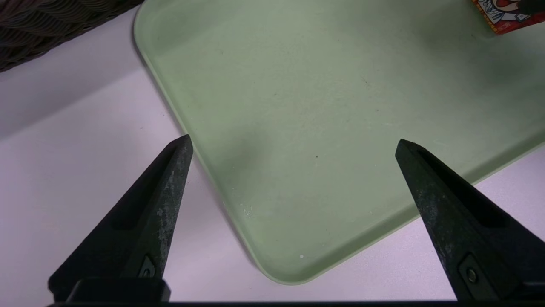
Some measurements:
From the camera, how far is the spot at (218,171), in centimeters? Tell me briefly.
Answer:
In this image, the depth of the spot at (218,171) is roughly 23.6 cm.
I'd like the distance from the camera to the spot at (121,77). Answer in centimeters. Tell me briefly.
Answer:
From the viewpoint of this photo, the spot at (121,77) is 23.5 cm away.
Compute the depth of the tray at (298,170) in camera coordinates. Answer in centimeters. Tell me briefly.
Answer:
The distance between the lens and the tray at (298,170) is 24.0 cm.
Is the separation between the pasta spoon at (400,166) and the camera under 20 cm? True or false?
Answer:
No pasta spoon in view, so I can't say.
